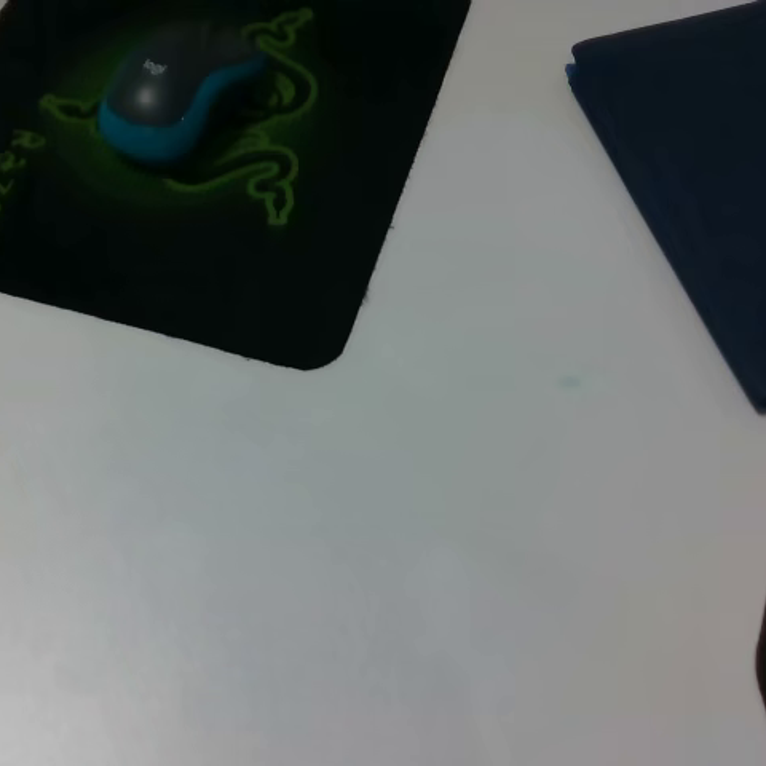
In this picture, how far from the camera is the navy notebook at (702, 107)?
I'd say 18 inches.
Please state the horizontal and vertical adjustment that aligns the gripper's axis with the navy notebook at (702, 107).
Roughly 7 inches right and 1 inch up.
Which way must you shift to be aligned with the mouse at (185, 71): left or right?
Left.
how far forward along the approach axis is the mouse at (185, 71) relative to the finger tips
The mouse at (185, 71) is 15 inches ahead.
